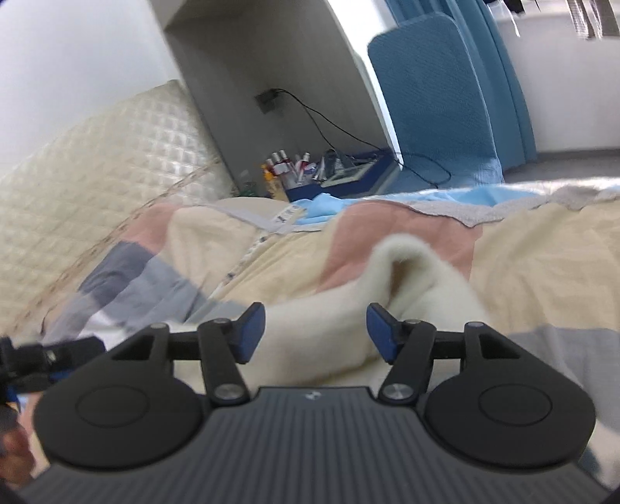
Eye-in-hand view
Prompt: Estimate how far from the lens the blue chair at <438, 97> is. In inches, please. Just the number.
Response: 32.8

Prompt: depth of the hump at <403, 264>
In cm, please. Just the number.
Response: 20.1

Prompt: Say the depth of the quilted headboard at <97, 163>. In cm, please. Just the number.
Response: 62.4

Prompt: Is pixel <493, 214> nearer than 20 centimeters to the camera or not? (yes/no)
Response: no

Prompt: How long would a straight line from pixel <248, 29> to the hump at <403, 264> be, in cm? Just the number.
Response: 127.7

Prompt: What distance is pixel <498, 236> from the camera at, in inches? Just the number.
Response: 10.1

